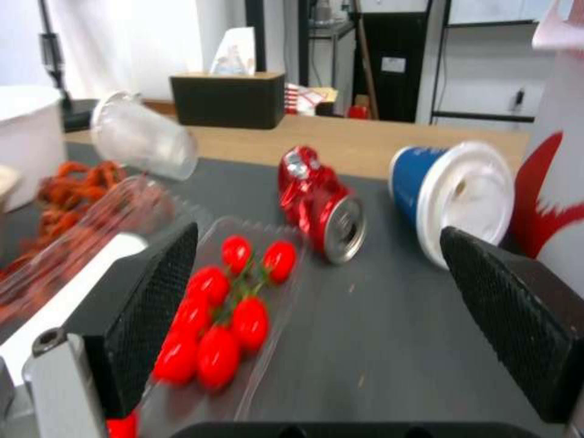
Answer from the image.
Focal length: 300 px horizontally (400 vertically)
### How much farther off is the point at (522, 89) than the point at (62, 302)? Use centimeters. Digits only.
201.8

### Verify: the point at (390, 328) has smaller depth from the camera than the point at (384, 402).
no

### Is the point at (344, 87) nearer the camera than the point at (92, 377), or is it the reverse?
point at (92, 377)

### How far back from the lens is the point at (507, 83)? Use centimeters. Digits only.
225.5

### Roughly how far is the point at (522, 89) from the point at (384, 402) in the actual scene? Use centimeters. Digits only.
277.7

